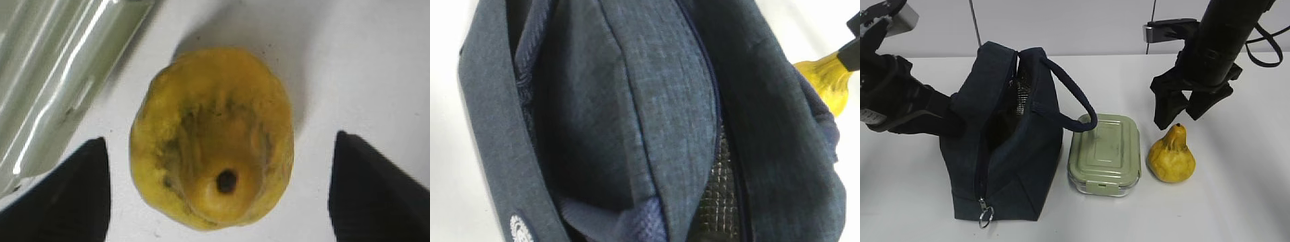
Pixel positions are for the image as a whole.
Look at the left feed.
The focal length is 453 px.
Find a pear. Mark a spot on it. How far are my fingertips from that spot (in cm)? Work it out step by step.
Where the fingertips would meet: pixel (219, 166), depth ≈ 12.1 cm
Pear: pixel (213, 134), depth ≈ 13.7 cm
Ahead = object depth - fingertip depth = 13.7 - 12.1 = 1.6 cm
Right of the fingertips ≈ -0.2 cm
Down from the fingertips ≈ -0.6 cm
Straight-line distance = sqrt(ahead^2 + right^2 + down^2) = sqrt(1.6^2 + (-0.2)^2 + (-0.6)^2) = 1.7 cm
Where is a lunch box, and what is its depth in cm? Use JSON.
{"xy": [9, 4], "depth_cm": 15.2}
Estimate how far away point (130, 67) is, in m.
0.217
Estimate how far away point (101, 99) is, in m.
0.224
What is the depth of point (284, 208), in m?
0.226
